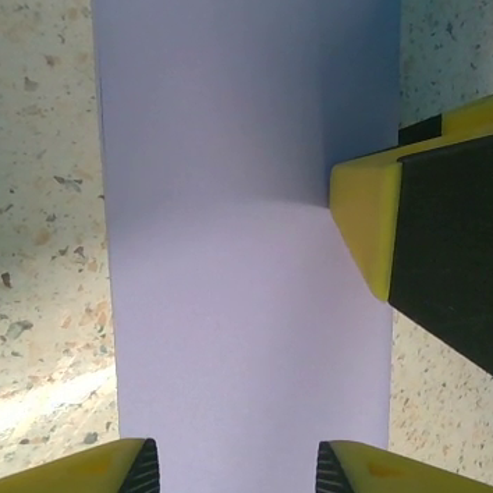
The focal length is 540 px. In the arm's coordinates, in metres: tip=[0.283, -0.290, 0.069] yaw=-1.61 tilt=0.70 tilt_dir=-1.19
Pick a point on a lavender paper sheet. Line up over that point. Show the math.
Lavender paper sheet: pixel (249, 55)
Spot straight below the gripper: (100, 363)
Error right in the picture ~ 0.046 m
Error up in the picture ~ 0.079 m
Picture right, in the arm's axes = (cos(yaw), sin(yaw)) = (cos(-1.61), sin(-1.61)) = (-0.039, -0.999)
Picture up, in the arm's axes = (-sin(yaw), cos(yaw)) = (0.999, -0.039)
Move = error right * picture right + error up * picture up = 0.046 * (-0.039, -0.999) + 0.079 * (0.999, -0.039) = (0.077, -0.049) m
Goal = tip + move = (0.283, -0.290) + (0.077, -0.049) = (0.360, -0.339) m
Distance to move = sqrt(0.077**2 + (-0.049)**2) = 0.091 m
Lined up before moving (within 0.02 m)? 0.091 >= 0.02, so no
